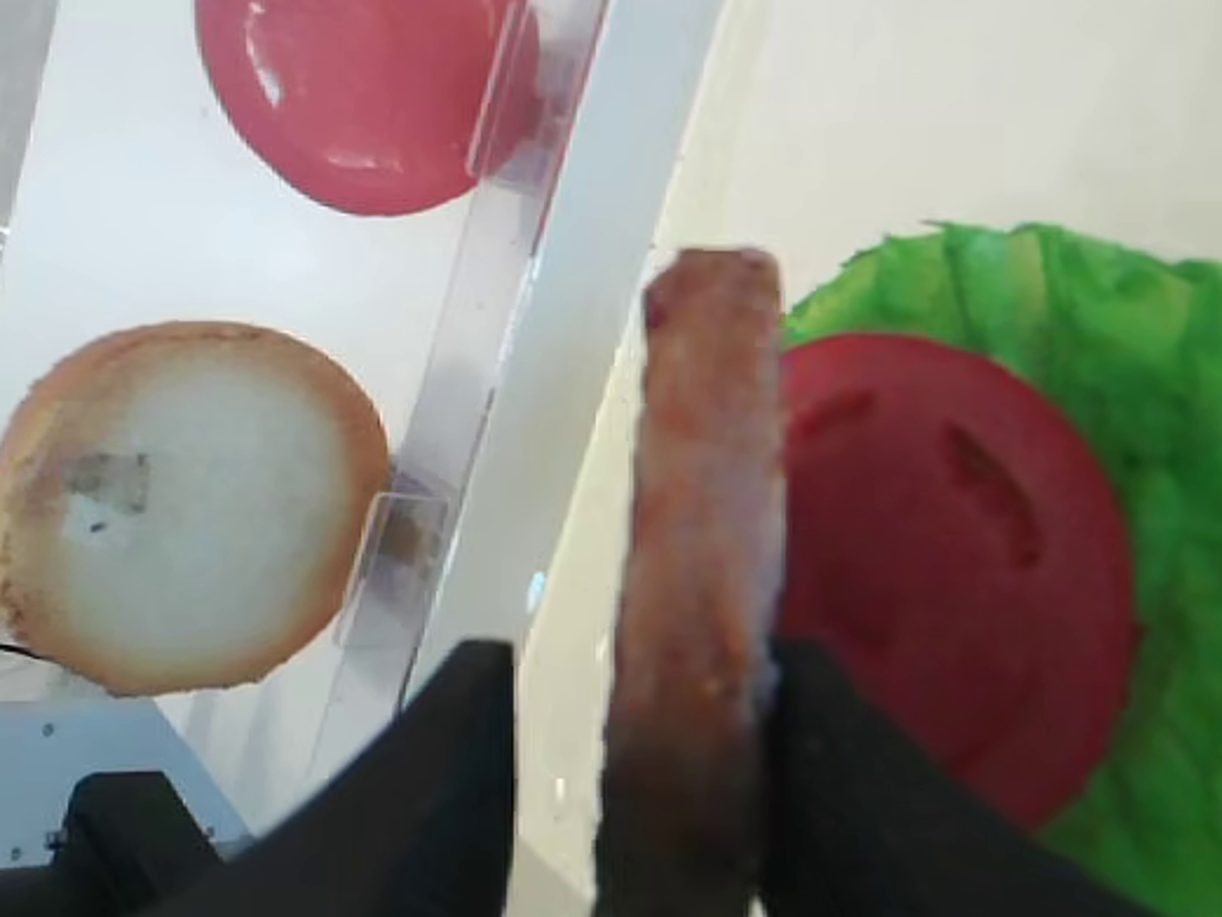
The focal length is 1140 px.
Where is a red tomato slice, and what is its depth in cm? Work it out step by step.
Position in the image: (350, 59)
Opposite edges: (214, 84), (486, 84)
Apparent size = 486 − 214 = 272 px
Actual size ≈ 6.0 cm
Distance = focal length × actual size / apparent size = 1140 × 6.0 / 272 = 25.1 cm
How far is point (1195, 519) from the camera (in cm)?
14.8
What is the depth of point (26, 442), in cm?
24.9
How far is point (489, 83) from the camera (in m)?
0.264
